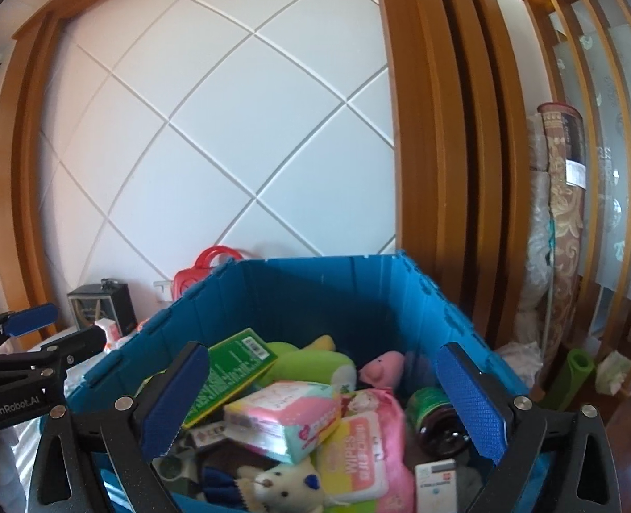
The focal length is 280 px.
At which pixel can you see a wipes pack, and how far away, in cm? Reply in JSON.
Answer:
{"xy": [360, 459], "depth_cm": 18.2}

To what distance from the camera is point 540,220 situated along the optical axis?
74.6 centimetres

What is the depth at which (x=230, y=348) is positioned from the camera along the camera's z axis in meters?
0.28

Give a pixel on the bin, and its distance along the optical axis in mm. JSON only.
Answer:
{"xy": [311, 280], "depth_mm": 637}

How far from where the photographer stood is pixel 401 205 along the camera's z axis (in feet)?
2.48

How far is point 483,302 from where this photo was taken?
80.4 cm

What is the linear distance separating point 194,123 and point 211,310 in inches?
25.63

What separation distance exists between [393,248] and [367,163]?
0.29m

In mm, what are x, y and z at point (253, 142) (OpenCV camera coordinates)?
(-197, -359, 799)

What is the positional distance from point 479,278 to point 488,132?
1.548 ft

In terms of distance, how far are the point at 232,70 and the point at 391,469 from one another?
102.5 cm

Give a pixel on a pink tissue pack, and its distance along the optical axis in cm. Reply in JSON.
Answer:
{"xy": [284, 419], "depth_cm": 17.9}

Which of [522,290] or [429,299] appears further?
[522,290]

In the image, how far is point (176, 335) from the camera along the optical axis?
0.35 m

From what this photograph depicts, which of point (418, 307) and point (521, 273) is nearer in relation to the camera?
point (418, 307)

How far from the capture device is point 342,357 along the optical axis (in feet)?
1.34

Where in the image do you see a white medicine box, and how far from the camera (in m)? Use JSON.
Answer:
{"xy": [436, 488], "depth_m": 0.136}

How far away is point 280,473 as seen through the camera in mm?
160

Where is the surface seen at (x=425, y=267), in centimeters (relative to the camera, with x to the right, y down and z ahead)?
(33.8, 3.2, 80.4)

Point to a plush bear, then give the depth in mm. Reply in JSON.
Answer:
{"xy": [284, 490], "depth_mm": 145}

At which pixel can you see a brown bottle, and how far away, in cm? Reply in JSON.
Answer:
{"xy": [436, 419], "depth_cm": 18.0}

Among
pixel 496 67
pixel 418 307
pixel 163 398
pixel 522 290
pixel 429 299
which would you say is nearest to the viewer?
pixel 163 398

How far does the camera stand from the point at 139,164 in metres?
0.78
